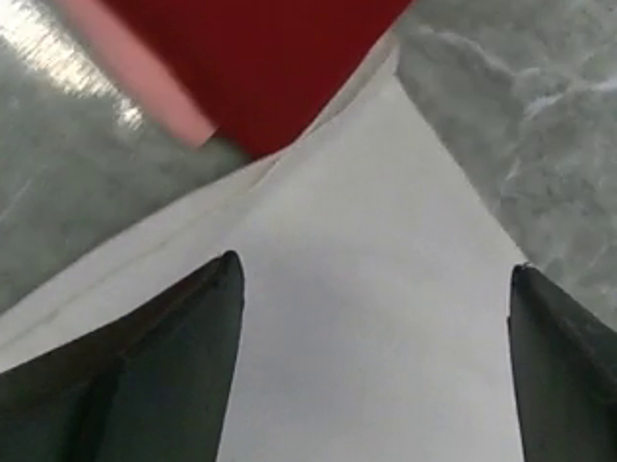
1. Range to the spot at column 458, row 455 (metres)?
0.344
2. Estimate, in the real 3D scene, the distance from the spot at column 371, row 282 to the spot at column 138, row 406. I need it in metres.
0.228
3. Is the spot at column 598, row 445 at less than 0.13 m from the camera?
yes
4. From where this photo was taken, how far away is the spot at column 266, row 371 (metres)?
0.313
5. How far away does the spot at column 245, row 210 sit from the point where this was shot (metres)?
0.301
6. How far back from the lens is the spot at column 214, row 224 (metres)?
0.299
7. Figure out whether the spot at column 138, row 406 or the spot at column 371, row 282 is nearer the camera.
spot at column 138, row 406
8. What is the distance between the spot at column 245, row 210 and the spot at column 266, row 371, measured point to point (metres)?
0.066
